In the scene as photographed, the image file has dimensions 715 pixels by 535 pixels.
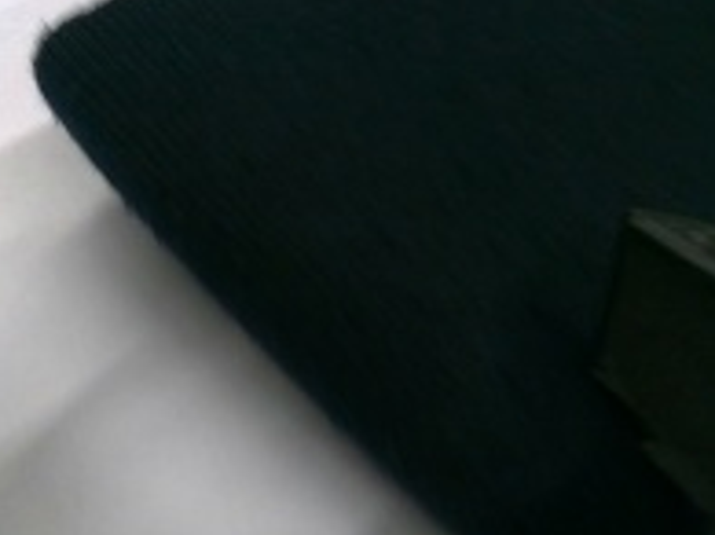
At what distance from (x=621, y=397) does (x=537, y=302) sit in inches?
0.58

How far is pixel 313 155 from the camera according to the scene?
0.380 ft

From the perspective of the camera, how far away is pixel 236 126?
0.376ft

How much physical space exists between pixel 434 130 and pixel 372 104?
10 millimetres

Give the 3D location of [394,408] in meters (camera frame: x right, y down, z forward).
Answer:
(0.004, 0.019, 0.105)

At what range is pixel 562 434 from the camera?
96mm

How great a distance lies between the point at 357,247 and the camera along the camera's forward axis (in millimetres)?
111

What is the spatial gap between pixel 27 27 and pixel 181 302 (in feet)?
0.216

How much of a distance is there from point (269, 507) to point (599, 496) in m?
0.042

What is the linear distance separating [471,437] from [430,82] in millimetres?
57

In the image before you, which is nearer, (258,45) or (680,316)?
(680,316)

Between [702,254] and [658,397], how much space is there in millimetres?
16

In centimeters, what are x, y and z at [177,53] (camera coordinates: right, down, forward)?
(-2.7, -3.2, 11.7)

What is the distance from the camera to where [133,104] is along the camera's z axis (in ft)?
0.368

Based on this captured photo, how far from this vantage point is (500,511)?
0.310 feet

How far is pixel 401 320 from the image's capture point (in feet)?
0.356

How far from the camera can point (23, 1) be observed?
0.148m

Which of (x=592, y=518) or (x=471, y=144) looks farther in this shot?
(x=471, y=144)

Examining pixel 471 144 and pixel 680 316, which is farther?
pixel 471 144

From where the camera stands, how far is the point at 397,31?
13.0 centimetres

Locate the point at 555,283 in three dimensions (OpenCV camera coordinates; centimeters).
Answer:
(2.4, 0.2, 10.5)
